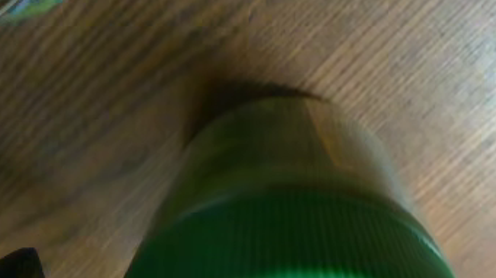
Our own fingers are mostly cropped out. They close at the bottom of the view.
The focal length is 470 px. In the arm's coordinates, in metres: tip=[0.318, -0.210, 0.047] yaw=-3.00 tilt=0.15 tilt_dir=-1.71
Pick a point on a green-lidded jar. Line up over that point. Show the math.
Green-lidded jar: at (290, 271)
Going straight down, the gripper lands at: (284, 164)
Error right in the picture ≈ -0.001 m
Error up in the picture ≈ 0.020 m, after correcting for the viewing angle (in raw pixels, the point is below the landing spot)
Picture right, in the arm's axes = (cos(yaw), sin(yaw)) = (cos(-3.00), sin(-3.00)) = (-0.990, -0.141)
Picture up, in the arm's axes = (-sin(yaw), cos(yaw)) = (0.141, -0.990)
Move = error right * picture right + error up * picture up = -0.001 * (-0.990, -0.141) + 0.020 * (0.141, -0.990) = (0.004, -0.020) m
Target = tip + move = (0.318, -0.210) + (0.004, -0.020) = (0.322, -0.230) m
Distance to move = sqrt(0.004^2 + (-0.020)^2) = 0.02040 m
Lined up already (within 0.02 m)? 0.02040 >= 0.02, so no
